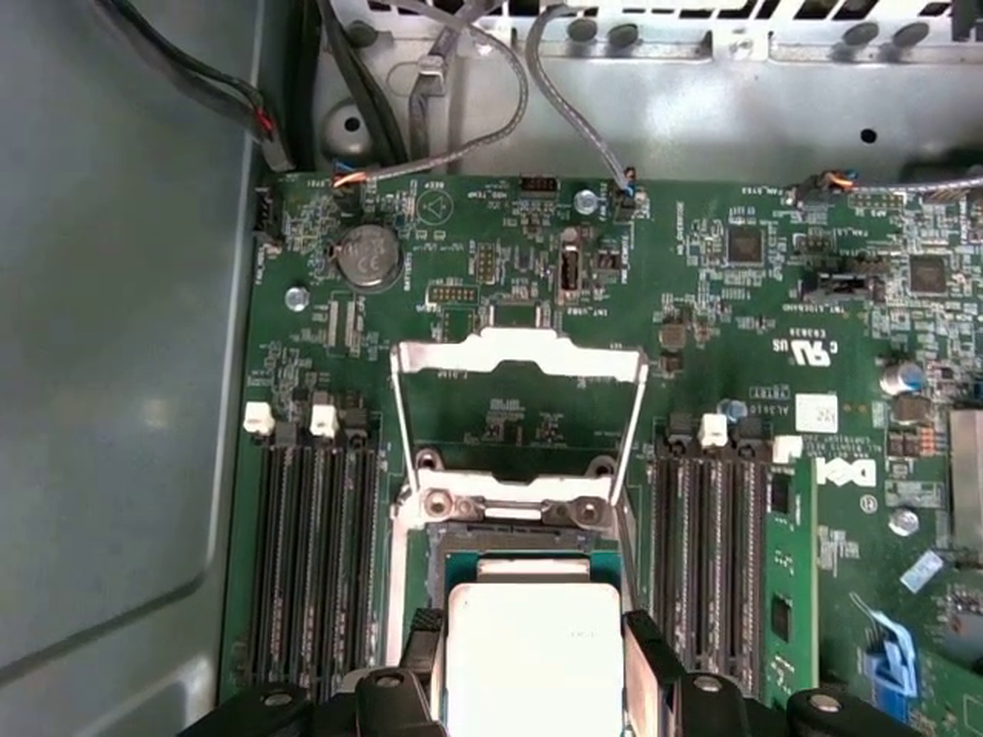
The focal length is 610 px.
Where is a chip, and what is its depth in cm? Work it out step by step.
Position in the image: (930, 277)
Endpoints: (928, 255), (928, 294)
Span in the image = 294 − 255 = 39 px
Actual span ≈ 1.3 cm
Depth = focal length × actual span ÷ span in the image = 610 × 1.3 ÷ 39 = 20.3 cm
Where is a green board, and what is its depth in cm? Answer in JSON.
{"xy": [698, 280], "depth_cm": 19.7}
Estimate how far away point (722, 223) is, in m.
0.20
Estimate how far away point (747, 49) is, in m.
0.22
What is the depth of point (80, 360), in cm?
13.0
